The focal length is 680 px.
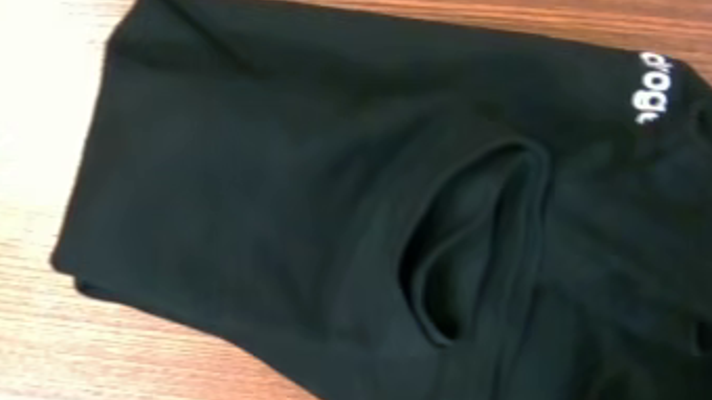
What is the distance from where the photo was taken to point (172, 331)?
311mm

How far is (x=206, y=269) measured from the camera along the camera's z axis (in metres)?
0.31

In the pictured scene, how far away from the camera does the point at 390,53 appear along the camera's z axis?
0.30 m

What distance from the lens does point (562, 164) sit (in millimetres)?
301

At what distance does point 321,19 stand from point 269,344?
0.15m

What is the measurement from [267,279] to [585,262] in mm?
140

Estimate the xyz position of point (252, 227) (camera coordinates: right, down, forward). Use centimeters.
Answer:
(-4.8, 1.3, 30.7)

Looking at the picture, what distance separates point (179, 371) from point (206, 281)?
0.05m

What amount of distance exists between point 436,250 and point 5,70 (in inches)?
8.39

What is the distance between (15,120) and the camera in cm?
30.3

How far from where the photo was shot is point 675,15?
309 mm

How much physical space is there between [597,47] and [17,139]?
0.860ft

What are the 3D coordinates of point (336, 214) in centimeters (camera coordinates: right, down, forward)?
(-1.0, 0.7, 30.7)

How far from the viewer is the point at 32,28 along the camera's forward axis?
30.1cm

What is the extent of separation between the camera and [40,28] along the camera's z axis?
301 millimetres

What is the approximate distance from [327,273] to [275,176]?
0.05 meters

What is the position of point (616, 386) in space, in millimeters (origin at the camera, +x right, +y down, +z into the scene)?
(114, 83, 309)

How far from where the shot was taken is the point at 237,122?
0.994 ft
